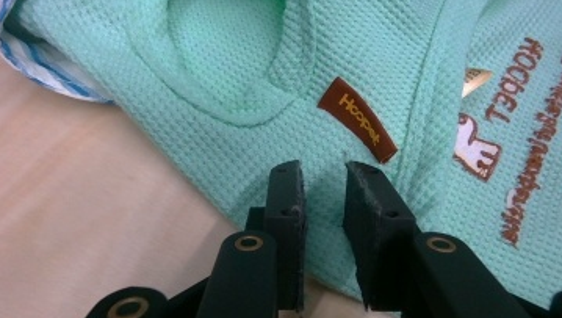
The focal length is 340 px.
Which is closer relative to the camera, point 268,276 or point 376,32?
point 268,276

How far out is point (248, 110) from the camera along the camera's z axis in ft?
0.345

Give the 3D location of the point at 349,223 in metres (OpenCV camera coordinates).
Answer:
(0.018, 0.017, 0.090)

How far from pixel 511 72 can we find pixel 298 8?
0.270 ft

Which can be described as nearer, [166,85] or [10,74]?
[166,85]

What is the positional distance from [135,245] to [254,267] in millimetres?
63

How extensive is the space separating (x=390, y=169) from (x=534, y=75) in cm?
7.4

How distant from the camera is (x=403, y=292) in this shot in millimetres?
71

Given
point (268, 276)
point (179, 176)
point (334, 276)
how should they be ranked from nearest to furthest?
point (268, 276) → point (334, 276) → point (179, 176)

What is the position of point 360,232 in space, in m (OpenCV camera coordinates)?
(0.019, 0.018, 0.081)

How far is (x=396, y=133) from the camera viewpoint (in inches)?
4.10

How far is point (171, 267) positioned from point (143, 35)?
0.238 ft

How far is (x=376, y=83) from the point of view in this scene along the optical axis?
0.107m

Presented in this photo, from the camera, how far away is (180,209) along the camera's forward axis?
11.4 centimetres

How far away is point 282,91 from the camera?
0.109m

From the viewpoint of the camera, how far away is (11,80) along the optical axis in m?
0.129

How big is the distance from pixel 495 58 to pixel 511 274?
7.9cm

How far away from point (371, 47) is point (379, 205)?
0.059m

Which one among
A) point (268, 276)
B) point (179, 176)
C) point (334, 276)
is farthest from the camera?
point (179, 176)

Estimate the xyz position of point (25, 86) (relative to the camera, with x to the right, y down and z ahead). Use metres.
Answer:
(-0.093, -0.026, 0.128)

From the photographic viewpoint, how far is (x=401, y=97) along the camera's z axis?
108mm

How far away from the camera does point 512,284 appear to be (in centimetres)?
9.2

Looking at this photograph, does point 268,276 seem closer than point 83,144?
Yes
